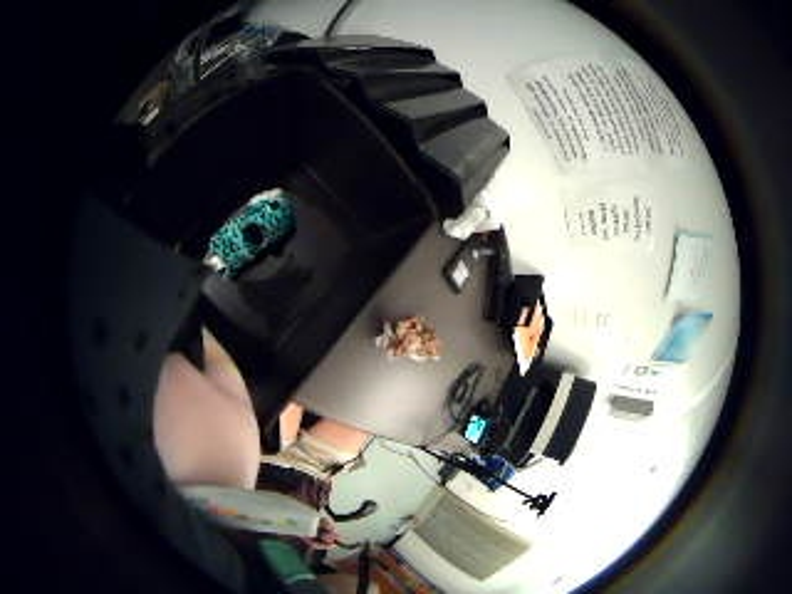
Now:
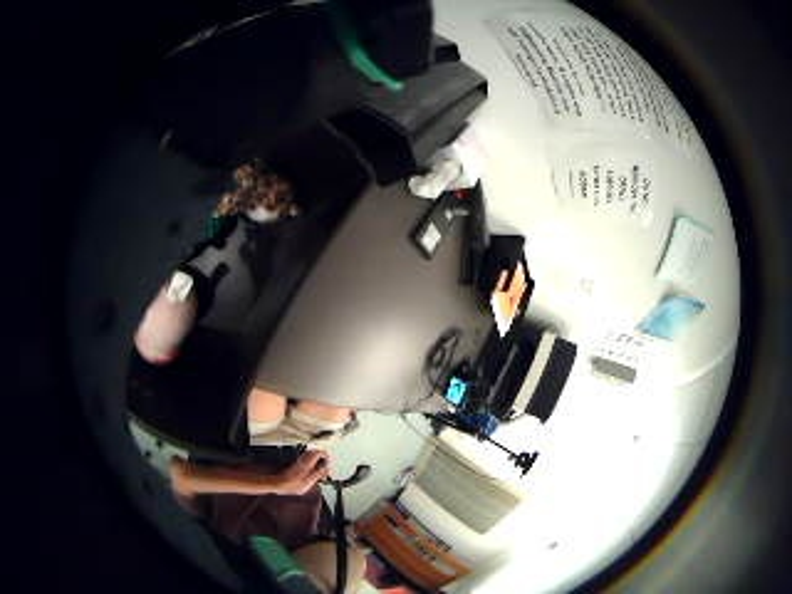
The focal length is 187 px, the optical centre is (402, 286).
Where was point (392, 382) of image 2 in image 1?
[415, 413]
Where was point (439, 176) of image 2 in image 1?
[469, 220]
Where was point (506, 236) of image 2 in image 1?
[526, 275]
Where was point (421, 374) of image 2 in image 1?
[443, 409]
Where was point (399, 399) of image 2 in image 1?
[419, 432]
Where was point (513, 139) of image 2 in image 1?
[531, 186]
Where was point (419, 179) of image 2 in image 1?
[452, 222]
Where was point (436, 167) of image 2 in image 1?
[467, 212]
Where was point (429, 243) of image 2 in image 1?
[458, 278]
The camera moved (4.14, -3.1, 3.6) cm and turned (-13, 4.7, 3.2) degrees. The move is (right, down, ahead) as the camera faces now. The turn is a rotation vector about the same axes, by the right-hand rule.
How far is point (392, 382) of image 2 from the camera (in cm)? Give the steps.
Same point in image 1: (415, 413)
Lens distortion: too large to triangulate
Depth by eye ≈ 48.9 cm
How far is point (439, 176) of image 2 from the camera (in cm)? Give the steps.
Same point in image 1: (469, 220)
Lens distortion: too large to triangulate
Depth by eye ≈ 36.2 cm
